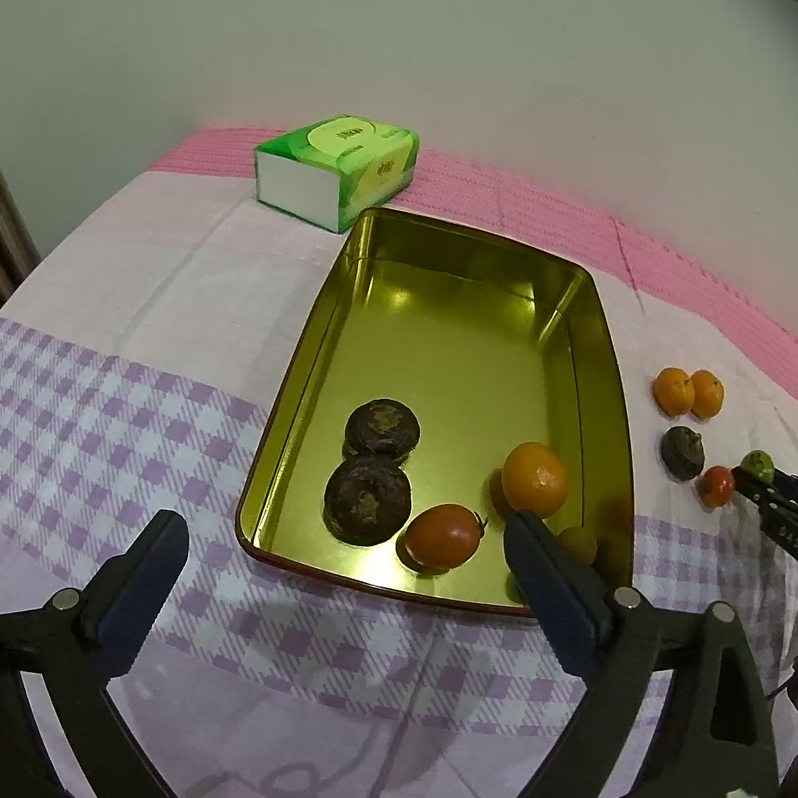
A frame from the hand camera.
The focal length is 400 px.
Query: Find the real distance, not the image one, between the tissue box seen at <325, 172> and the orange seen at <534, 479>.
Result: about 261 mm
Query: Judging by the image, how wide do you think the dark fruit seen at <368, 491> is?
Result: about 39 mm
